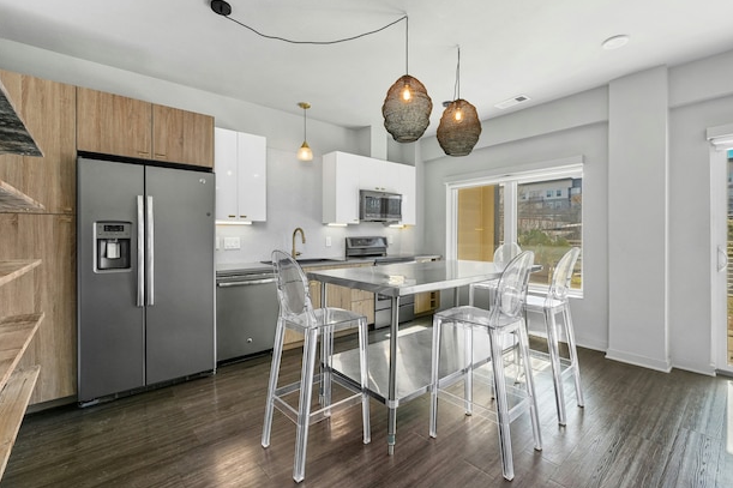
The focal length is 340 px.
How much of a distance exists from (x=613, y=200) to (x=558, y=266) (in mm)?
1559

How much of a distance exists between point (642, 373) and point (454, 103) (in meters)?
2.86

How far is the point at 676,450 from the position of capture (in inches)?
79.3

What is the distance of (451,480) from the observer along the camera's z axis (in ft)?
5.80

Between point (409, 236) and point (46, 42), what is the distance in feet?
15.1

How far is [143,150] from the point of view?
2.69 meters

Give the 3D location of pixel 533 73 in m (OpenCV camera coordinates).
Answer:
(1.57, -1.61, 3.24)

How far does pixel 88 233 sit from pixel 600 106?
186 inches

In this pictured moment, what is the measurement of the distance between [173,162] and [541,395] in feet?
11.5

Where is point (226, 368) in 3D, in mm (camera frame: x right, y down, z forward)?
(-1293, 1146, 3142)

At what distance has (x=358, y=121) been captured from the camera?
461cm

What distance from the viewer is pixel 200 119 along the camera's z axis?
298 cm

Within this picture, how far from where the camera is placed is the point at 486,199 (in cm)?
485

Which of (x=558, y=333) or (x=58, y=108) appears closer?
(x=58, y=108)

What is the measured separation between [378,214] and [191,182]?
2457 millimetres

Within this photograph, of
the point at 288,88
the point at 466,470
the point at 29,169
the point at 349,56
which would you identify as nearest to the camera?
the point at 466,470

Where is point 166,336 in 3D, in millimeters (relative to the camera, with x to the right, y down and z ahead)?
(-1606, 738, 2722)

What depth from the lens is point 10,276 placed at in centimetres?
104

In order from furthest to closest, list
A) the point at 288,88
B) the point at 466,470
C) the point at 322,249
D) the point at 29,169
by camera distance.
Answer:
the point at 322,249 > the point at 288,88 > the point at 29,169 > the point at 466,470

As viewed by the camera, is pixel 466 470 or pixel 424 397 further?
pixel 424 397

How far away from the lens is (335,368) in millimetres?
2261

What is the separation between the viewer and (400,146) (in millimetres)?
5562
